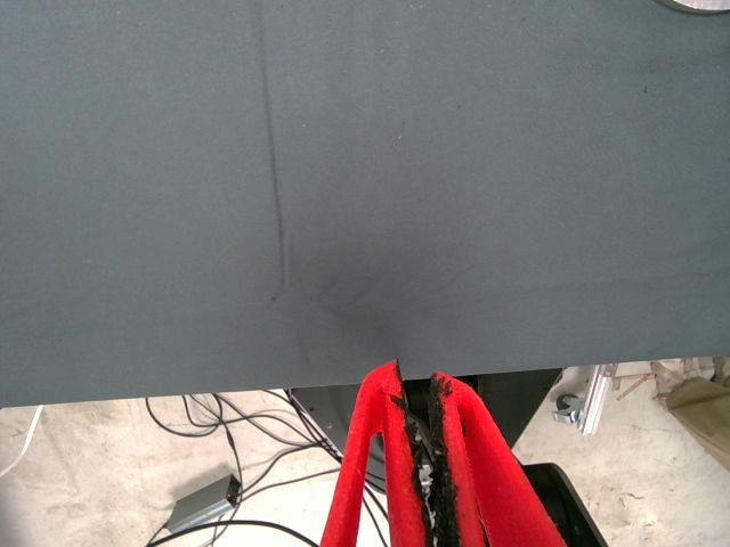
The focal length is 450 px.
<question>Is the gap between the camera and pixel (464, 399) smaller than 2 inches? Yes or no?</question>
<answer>no</answer>
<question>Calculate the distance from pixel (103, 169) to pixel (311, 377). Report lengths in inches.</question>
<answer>6.9</answer>
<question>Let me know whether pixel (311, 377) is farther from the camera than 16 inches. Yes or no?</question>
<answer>no</answer>
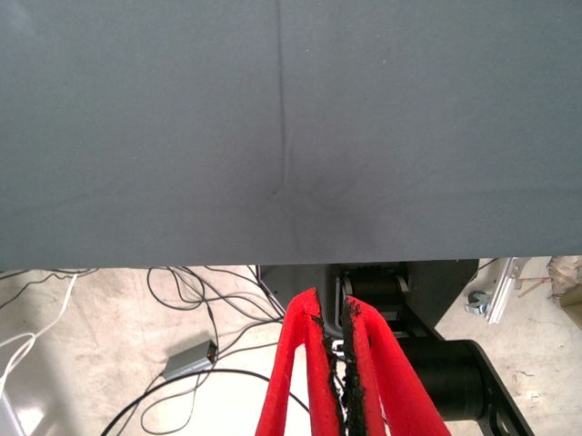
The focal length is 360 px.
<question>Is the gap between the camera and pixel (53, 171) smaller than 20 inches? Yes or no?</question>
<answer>yes</answer>
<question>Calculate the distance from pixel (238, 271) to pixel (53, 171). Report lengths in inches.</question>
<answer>44.1</answer>
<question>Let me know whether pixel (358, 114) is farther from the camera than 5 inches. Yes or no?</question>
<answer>yes</answer>
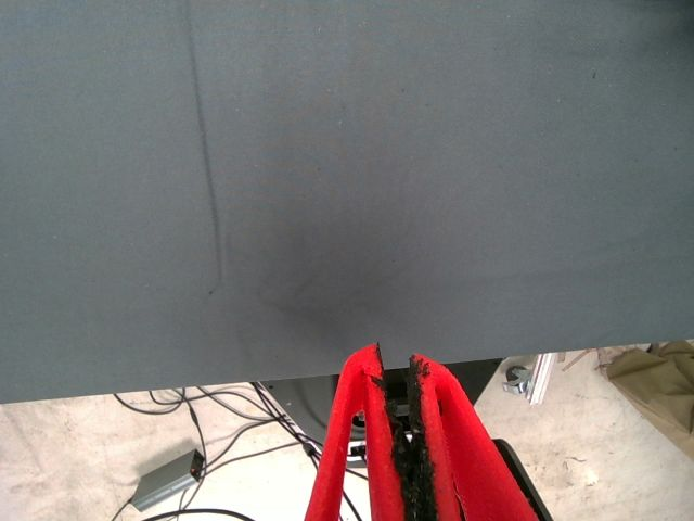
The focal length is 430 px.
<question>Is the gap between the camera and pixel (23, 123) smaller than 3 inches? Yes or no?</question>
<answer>no</answer>
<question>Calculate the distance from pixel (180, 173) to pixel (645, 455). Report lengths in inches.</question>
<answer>86.1</answer>
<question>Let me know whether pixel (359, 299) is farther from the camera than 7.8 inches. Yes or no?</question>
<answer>yes</answer>
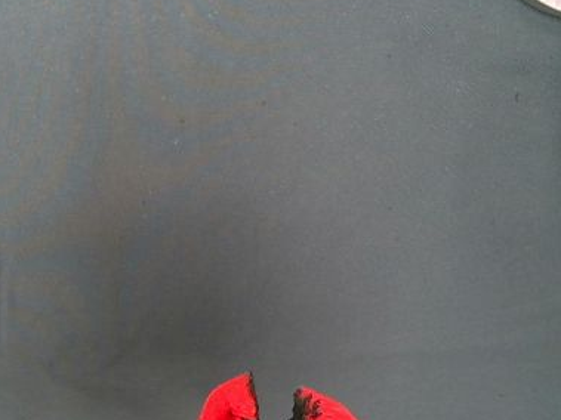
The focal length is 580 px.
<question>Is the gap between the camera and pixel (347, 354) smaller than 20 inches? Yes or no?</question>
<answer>yes</answer>
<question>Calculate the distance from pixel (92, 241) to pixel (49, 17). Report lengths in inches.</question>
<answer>3.4</answer>
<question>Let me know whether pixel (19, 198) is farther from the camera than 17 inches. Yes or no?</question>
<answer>no</answer>
